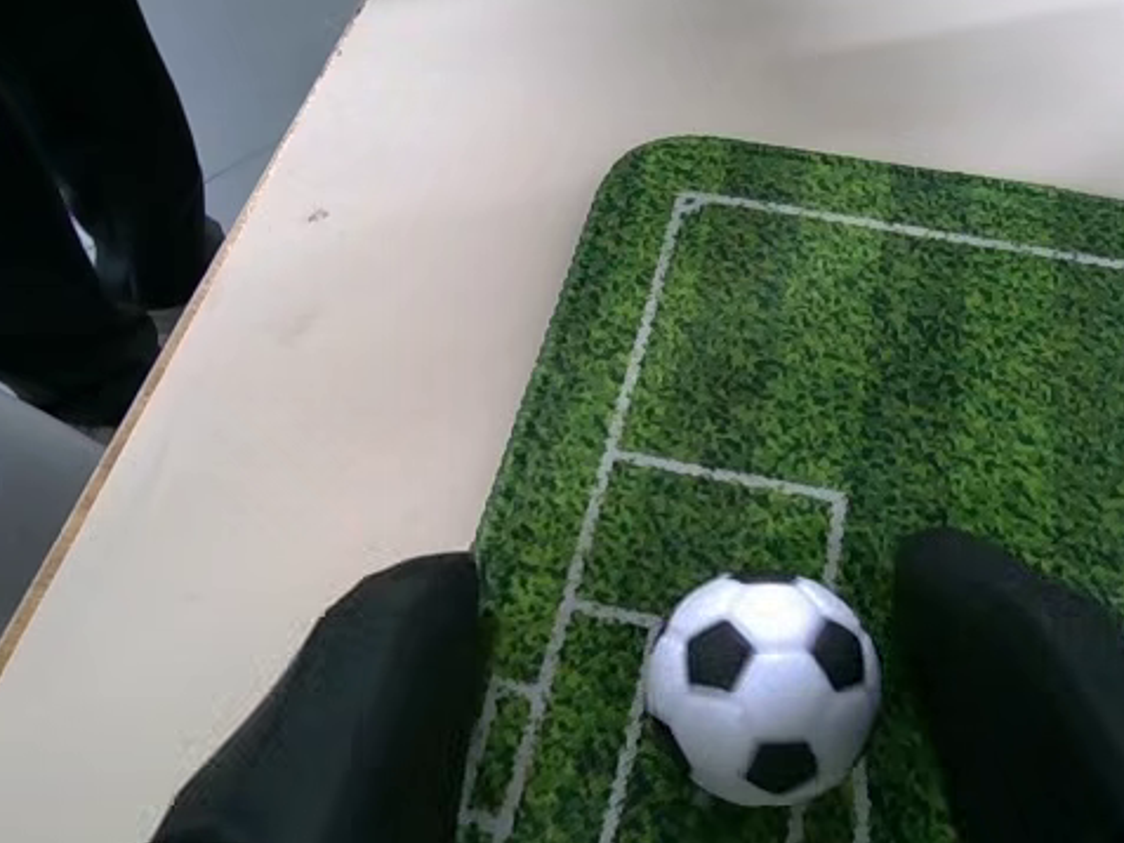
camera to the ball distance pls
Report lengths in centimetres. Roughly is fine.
That's 9 centimeters.

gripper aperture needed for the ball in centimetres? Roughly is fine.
Best guess: 2 centimeters.

